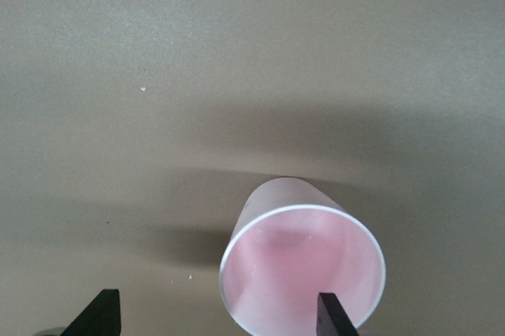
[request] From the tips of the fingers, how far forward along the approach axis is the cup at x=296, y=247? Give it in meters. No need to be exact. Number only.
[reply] 0.08
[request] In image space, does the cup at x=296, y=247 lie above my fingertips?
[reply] yes
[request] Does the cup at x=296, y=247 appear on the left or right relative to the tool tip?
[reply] right
